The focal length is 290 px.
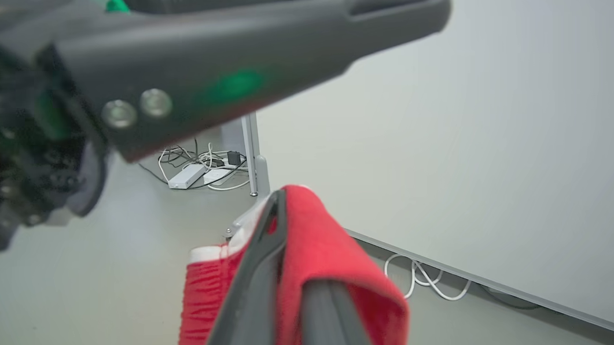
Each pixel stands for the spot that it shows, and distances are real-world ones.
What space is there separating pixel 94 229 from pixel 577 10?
1.360 metres

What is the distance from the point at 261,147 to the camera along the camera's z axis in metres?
0.873

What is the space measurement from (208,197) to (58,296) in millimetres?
568

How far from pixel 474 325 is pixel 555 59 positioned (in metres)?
0.542

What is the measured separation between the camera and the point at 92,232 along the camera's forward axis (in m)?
0.953

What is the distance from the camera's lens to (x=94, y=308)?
66.3 cm

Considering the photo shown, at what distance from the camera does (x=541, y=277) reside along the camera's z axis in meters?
0.567

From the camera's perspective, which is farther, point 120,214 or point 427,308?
point 120,214

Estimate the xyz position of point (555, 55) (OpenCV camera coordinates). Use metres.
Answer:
(0.377, -0.177, 0.438)

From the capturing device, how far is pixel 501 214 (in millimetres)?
568

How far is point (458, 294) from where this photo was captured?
69.0 cm

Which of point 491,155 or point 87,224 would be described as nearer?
point 491,155

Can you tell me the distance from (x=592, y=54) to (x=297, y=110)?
0.550 meters

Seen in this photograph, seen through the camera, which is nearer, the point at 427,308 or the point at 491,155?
the point at 491,155

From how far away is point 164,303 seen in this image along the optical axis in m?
0.677

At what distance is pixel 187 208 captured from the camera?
3.505 feet

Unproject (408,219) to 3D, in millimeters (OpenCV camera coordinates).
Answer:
(242, 113, 687)

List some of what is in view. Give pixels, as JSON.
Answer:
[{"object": "red cloth", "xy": [327, 238]}]
